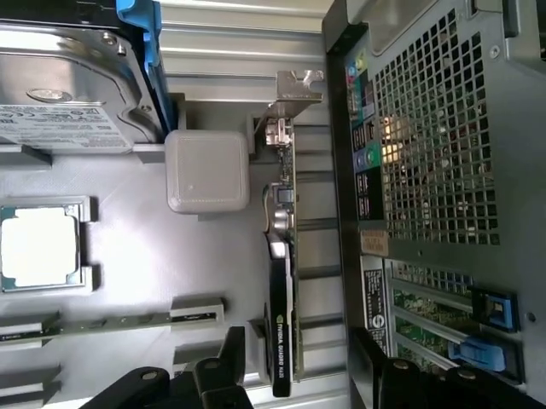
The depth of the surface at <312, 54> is 28.1 centimetres.
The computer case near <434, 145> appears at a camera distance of 17.5 centimetres.
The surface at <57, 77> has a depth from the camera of 11.9 centimetres.
